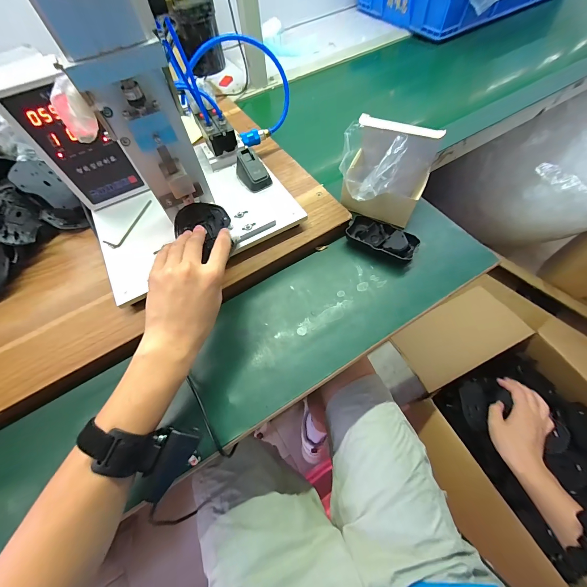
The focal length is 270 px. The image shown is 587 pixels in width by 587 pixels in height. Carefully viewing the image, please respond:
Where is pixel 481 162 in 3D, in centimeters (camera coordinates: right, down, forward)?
(64.3, -44.7, 93.0)

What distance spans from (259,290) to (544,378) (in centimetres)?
81.2

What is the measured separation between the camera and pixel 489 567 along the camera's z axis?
1.373 feet

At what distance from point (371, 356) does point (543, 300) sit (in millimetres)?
594

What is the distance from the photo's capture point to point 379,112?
699 mm

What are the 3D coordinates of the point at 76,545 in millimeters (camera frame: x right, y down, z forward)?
(-175, 203, 219)

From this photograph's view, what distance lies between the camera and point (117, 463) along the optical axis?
0.240 meters

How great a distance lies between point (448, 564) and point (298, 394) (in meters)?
0.310

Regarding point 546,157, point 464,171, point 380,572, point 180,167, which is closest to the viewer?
point 180,167

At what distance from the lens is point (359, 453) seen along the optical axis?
44.5 cm

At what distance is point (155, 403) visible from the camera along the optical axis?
26.3 centimetres

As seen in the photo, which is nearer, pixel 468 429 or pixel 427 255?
pixel 427 255

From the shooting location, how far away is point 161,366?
10.62 inches

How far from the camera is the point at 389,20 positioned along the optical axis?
862mm

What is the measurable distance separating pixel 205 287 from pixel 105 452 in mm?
170

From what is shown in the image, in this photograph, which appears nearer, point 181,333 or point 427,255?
point 181,333

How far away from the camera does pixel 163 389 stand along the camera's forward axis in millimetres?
269

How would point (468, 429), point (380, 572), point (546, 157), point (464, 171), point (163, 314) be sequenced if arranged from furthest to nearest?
point (464, 171) → point (546, 157) → point (468, 429) → point (380, 572) → point (163, 314)

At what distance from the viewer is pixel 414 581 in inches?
13.99

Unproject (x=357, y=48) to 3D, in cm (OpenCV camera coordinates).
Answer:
(19.5, -74.4, 82.8)

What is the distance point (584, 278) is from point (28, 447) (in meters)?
1.584

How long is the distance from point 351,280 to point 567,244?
3.690ft

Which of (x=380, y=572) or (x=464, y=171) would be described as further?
(x=464, y=171)
